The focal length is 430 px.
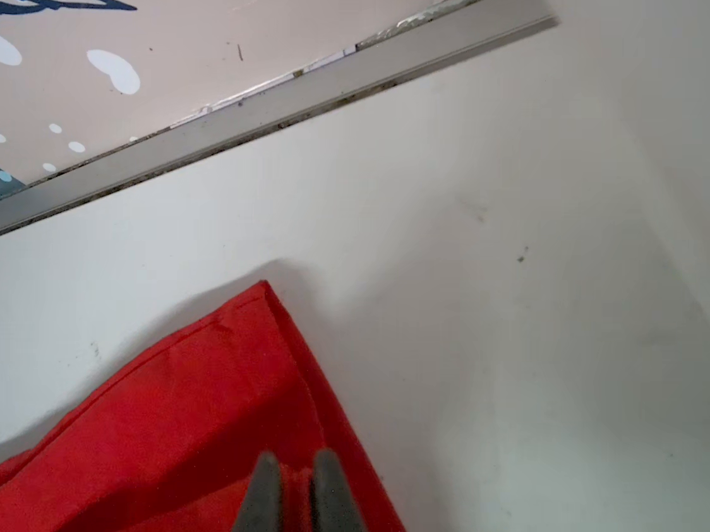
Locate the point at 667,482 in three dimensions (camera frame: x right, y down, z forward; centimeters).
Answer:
(8.1, 5.3, 13.1)

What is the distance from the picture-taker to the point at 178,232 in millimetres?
188

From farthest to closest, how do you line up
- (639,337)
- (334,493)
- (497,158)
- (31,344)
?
1. (31,344)
2. (497,158)
3. (639,337)
4. (334,493)

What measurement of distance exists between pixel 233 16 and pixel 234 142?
0.057 m

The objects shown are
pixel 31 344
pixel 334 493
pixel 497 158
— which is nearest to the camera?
pixel 334 493

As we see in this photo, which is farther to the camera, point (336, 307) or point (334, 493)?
point (336, 307)

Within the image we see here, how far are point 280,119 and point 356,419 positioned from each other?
137 millimetres

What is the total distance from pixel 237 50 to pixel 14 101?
0.123 meters

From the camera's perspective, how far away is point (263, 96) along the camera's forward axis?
21.5cm

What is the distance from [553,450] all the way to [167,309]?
14.9 centimetres

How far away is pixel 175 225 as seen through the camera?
0.190 m

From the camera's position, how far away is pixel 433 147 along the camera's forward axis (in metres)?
0.167

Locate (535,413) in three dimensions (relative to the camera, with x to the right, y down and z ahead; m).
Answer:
(0.053, 0.041, 0.141)

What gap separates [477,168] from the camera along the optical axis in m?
0.161

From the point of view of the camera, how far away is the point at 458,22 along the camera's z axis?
0.631 feet

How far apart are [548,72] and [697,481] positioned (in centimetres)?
12.5

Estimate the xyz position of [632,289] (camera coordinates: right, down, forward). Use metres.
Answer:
(0.082, 0.006, 0.142)

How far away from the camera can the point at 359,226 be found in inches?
6.59

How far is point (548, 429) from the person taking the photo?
14.0cm

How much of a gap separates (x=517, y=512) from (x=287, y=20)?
0.198m

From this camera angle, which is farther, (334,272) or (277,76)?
(277,76)

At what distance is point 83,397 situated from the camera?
0.181 m

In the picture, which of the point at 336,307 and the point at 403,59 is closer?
the point at 336,307
